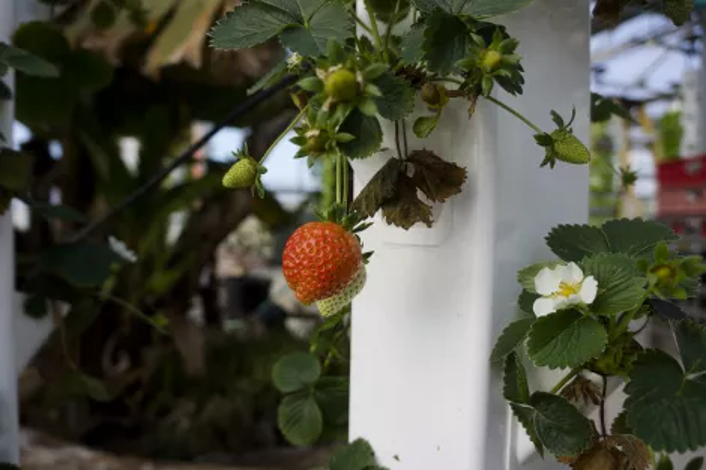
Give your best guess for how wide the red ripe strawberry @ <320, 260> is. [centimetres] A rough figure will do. 3 cm.
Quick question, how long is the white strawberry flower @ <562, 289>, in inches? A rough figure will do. 1 in.
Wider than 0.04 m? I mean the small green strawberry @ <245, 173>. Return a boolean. False
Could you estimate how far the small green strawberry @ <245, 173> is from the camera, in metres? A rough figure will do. 0.43 m.
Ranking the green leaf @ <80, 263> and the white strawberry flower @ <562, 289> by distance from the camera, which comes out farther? The green leaf.
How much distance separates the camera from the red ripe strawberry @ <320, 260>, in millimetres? 432 mm.
